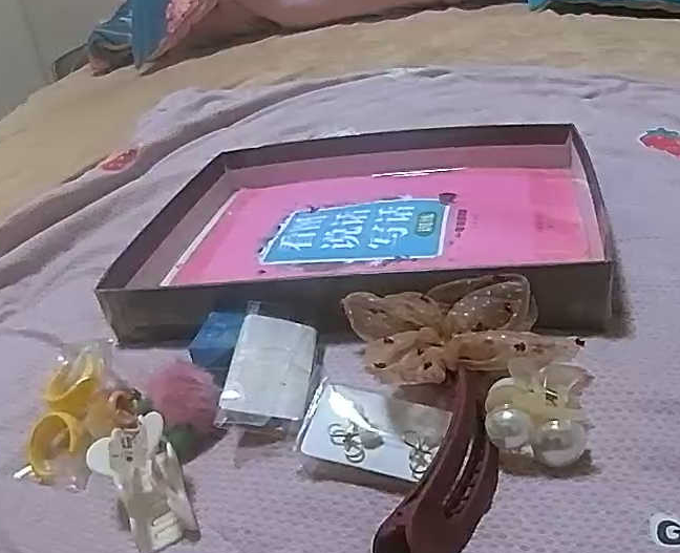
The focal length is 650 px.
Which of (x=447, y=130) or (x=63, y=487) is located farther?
(x=447, y=130)

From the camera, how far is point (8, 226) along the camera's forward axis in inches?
22.60

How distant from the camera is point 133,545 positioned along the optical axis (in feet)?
0.826

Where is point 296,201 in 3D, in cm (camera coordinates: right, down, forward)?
(-3.6, -6.1, 52.5)

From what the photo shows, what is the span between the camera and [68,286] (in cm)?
48.4

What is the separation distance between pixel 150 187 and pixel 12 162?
61.0 cm

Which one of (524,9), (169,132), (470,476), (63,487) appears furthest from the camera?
(524,9)

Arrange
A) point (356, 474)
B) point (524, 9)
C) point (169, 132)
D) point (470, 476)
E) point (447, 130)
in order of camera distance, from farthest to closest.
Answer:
point (524, 9) → point (169, 132) → point (447, 130) → point (356, 474) → point (470, 476)

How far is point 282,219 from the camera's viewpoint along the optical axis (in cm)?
50.0

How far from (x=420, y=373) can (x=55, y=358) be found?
0.256 metres

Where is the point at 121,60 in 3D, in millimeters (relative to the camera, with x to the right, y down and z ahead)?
(-585, -602, 1602)

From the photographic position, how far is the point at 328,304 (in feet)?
1.136

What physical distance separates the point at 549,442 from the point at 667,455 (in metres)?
0.052

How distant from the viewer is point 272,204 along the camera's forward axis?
0.529 meters

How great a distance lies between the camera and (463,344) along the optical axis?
282mm

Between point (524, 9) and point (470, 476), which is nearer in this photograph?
point (470, 476)

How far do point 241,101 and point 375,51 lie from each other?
0.351 metres

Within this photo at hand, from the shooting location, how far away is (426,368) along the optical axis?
27.5 centimetres

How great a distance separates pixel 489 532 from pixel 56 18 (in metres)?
3.063

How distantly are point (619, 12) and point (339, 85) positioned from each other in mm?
696

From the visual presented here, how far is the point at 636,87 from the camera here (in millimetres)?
658

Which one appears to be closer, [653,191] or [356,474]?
[356,474]

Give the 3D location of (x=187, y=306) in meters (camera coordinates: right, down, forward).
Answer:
(-0.089, 0.015, 0.369)
